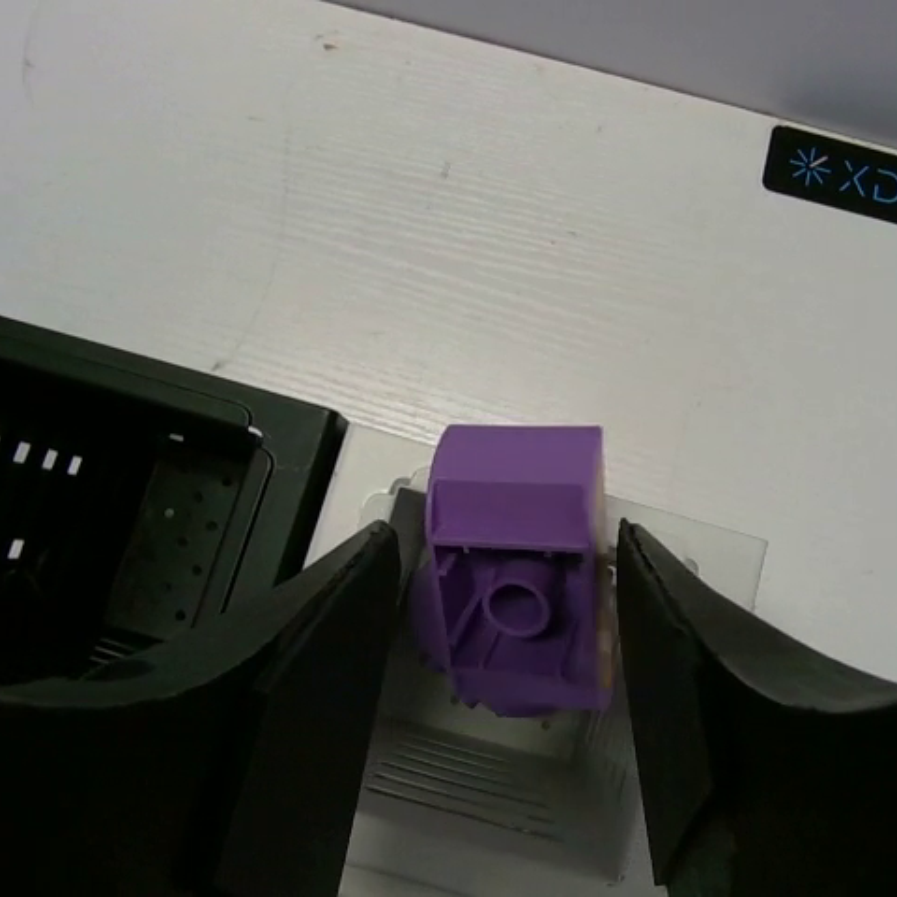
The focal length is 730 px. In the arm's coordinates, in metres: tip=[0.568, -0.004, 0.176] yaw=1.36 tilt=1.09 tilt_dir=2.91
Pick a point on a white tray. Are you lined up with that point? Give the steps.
White tray: at (481, 795)
Where the gripper would land if lowered vertically: (506, 540)
Error right in the image ≈ -0.004 m
Error up in the image ≈ -0.059 m
Image right, in the arm's axes = (cos(yaw), sin(yaw)) = (cos(1.36), sin(1.36)) = (0.209, 0.978)
Image up, in the arm's axes = (-sin(yaw), cos(yaw)) = (-0.978, 0.209)
Move = error right * image right + error up * image up = -0.004 * (0.209, 0.978) + (-0.059) * (-0.978, 0.209) = (0.057, -0.016) m
Target = tip + move = (0.568, -0.004) + (0.057, -0.016) = (0.625, -0.020) m
Distance to move = sqrt(0.057^2 + (-0.016)^2) = 0.059 m
Lined up (within 0.02 m)? 0.059 >= 0.02, so no
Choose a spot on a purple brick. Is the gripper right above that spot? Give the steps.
Purple brick: at (518, 496)
Where the gripper would land if lowered vertically: (506, 540)
Error right in the image ≈ 0.003 m
Error up in the image ≈ 0.007 m
Image right, in the arm's axes = (cos(yaw), sin(yaw)) = (cos(1.36), sin(1.36)) = (0.209, 0.978)
Image up, in the arm's axes = (-sin(yaw), cos(yaw)) = (-0.978, 0.209)
Move = error right * image right + error up * image up = 0.003 * (0.209, 0.978) + 0.007 * (-0.978, 0.209) = (-0.006, 0.004) m
Target = tip + move = (0.568, -0.004) + (-0.006, 0.004) = (0.562, 0.000) m
Distance to move = sqrt((-0.006)^2 + 0.004^2) = 0.007 m
Lined up (within 0.02 m)? 0.007 < 0.02, so yes
